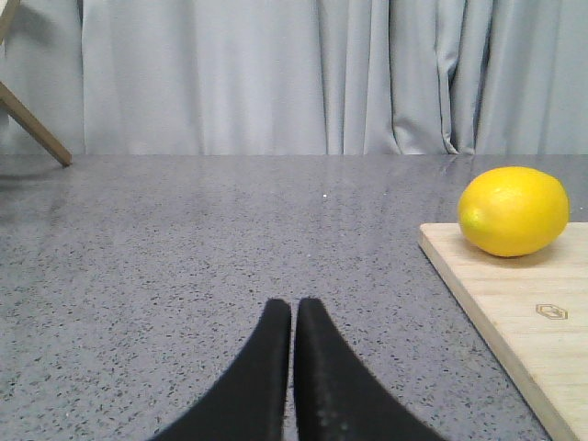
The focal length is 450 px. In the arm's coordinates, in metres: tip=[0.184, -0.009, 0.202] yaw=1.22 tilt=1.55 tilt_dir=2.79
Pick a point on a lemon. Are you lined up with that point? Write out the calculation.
Lemon: pixel (514, 210)
Where the gripper would land if lowered straight down: below the picture
Error right in the picture: about 0.148 m
Error up in the picture: about 0.182 m
Picture right, in the arm's axes = (cos(yaw), sin(yaw)) = (cos(1.22), sin(1.22)) = (0.344, 0.939)
Picture up, in the arm's axes = (-sin(yaw), cos(yaw)) = (-0.939, 0.344)
Move = error right * picture right + error up * picture up = 0.148 * (0.344, 0.939) + 0.182 * (-0.939, 0.344) = (-0.120, 0.202) m
Target = tip + move = (0.184, -0.009) + (-0.120, 0.202) = (0.064, 0.193) m
Length of the move = sqrt((-0.120)^2 + 0.202^2) = 0.235 m
Lined up (within 0.02 m)? 0.235 >= 0.02, so no
